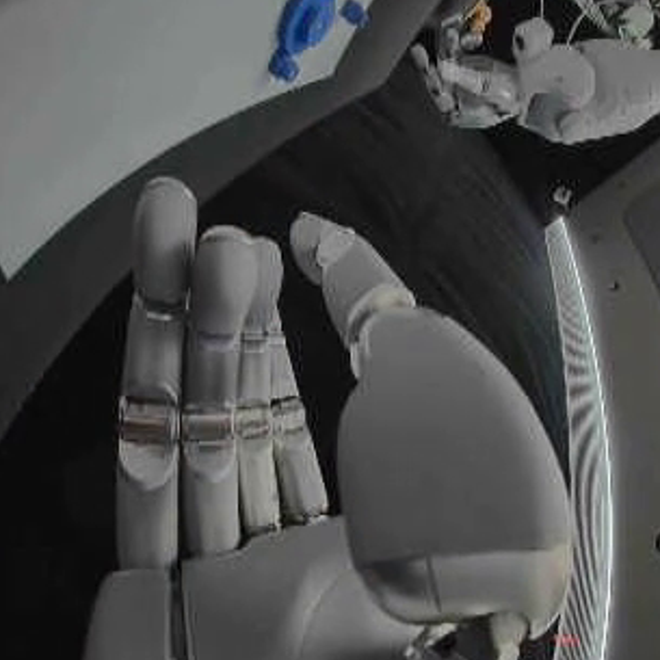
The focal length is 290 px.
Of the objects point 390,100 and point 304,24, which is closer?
point 304,24

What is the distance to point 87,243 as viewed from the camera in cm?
16.0

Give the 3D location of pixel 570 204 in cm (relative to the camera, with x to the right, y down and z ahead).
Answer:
(228.5, -99.6, 215.9)

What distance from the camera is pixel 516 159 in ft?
7.302

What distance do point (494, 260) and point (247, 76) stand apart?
62.57 inches

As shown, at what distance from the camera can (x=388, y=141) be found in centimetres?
123.3

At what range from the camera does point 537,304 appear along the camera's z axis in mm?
1655

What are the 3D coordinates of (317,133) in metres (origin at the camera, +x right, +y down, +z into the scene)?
(-0.046, -0.579, 0.986)

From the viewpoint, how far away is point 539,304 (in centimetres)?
168.0

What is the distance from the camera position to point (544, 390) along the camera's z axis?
136.0 centimetres

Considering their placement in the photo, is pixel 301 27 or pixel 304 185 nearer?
pixel 301 27

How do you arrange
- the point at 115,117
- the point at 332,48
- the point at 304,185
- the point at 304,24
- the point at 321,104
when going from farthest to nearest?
1. the point at 304,185
2. the point at 321,104
3. the point at 332,48
4. the point at 304,24
5. the point at 115,117

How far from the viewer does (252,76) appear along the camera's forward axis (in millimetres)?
204

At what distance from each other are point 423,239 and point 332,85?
32.35 inches

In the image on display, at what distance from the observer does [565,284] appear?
1901mm

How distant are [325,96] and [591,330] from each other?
7.138 ft

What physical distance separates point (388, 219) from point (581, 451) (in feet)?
4.948

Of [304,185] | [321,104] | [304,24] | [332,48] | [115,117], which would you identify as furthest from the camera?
[304,185]

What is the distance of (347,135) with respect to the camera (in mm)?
1083

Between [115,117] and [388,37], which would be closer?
[115,117]

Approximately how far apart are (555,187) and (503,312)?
180.3 cm

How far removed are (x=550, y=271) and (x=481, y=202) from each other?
3.560ft

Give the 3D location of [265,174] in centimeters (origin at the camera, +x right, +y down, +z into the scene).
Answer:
(-18.9, -36.8, 80.5)
